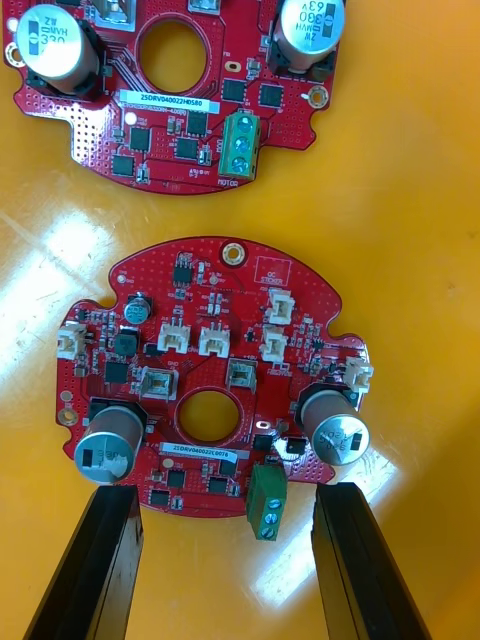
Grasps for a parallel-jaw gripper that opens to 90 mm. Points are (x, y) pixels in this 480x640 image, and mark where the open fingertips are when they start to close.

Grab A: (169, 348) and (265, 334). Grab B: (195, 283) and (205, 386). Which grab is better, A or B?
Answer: B

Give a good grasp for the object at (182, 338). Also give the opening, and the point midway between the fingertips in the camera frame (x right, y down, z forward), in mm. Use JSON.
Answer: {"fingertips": [[188, 384], [201, 288]], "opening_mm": 29, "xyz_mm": [-10, 8, 111]}

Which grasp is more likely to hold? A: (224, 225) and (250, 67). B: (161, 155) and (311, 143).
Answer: B

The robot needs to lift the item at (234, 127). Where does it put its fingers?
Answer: [[182, 143], [290, 156]]

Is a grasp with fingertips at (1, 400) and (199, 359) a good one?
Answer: No

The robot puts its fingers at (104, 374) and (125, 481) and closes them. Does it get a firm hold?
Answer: Yes

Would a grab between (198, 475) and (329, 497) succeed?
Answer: Yes

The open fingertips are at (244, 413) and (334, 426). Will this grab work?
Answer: No

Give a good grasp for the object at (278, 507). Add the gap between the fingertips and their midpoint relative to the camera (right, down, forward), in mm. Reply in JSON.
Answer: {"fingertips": [[214, 481], [311, 499]], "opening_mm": 32, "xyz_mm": [11, 57, 123]}

